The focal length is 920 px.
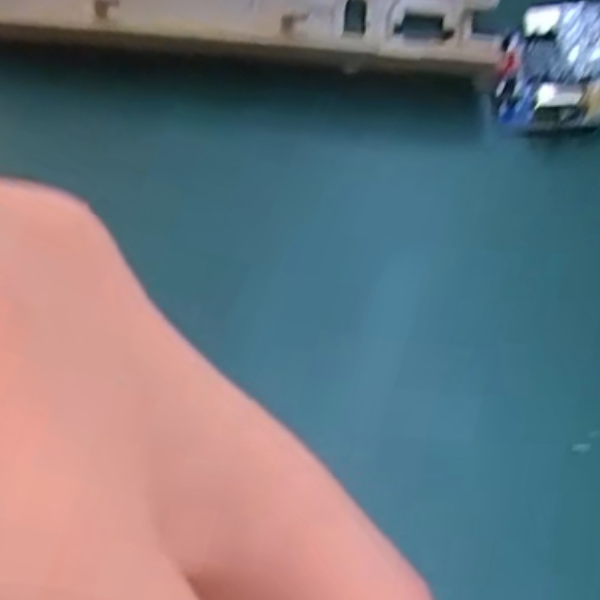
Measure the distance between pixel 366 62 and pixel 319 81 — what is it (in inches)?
0.41

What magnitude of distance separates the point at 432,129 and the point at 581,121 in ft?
0.10

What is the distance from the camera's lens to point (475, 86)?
0.610ft

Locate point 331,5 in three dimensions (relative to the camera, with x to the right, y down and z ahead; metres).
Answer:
(0.007, -0.062, 0.198)

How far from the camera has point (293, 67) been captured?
0.18 m

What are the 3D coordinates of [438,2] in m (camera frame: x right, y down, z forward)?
(0.030, -0.064, 0.199)

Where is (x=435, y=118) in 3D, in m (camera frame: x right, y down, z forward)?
(0.027, -0.037, 0.187)

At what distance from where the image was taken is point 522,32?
19.3cm

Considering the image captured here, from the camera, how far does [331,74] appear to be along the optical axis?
184 mm

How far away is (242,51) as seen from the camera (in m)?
0.18

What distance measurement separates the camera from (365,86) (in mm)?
185

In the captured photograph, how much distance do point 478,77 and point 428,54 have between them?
12 mm

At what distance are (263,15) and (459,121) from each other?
0.05 metres

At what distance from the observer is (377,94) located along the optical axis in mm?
186

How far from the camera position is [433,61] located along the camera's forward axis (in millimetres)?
180

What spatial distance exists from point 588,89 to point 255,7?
7.0 cm

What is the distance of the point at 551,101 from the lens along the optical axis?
0.18 metres
